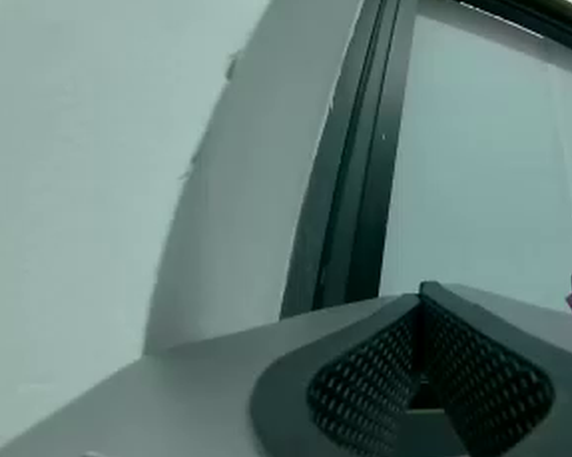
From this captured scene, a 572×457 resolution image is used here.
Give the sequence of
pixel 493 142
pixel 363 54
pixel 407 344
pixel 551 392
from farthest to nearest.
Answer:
pixel 493 142
pixel 363 54
pixel 407 344
pixel 551 392

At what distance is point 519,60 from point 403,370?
70.7cm

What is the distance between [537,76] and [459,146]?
0.314 m

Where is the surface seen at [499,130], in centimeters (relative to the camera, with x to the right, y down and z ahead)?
(37.5, -16.6, 42.6)

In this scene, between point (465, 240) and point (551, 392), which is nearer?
point (551, 392)

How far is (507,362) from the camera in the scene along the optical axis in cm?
6.2

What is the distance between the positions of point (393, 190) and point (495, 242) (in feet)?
0.605

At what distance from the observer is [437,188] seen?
0.419 meters

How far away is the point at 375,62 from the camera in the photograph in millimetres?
377

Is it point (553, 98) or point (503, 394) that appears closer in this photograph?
point (503, 394)

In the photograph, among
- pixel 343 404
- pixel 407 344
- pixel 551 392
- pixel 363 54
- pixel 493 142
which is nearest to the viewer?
pixel 551 392

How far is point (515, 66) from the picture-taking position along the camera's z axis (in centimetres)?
44.9

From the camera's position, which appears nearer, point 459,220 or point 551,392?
point 551,392

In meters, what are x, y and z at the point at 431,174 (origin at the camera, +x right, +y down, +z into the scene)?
(0.220, -0.078, 0.424)

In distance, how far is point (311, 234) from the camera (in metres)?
0.336

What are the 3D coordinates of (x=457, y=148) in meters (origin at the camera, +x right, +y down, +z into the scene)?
(0.276, -0.125, 0.428)

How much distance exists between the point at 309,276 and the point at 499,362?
0.267m

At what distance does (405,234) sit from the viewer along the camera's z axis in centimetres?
41.3

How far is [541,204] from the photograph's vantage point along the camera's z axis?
1.293 ft

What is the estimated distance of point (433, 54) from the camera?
1.533 feet

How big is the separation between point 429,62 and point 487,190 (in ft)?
0.906

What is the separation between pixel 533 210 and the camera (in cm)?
39.4

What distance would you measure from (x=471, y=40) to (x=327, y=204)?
20.15 inches
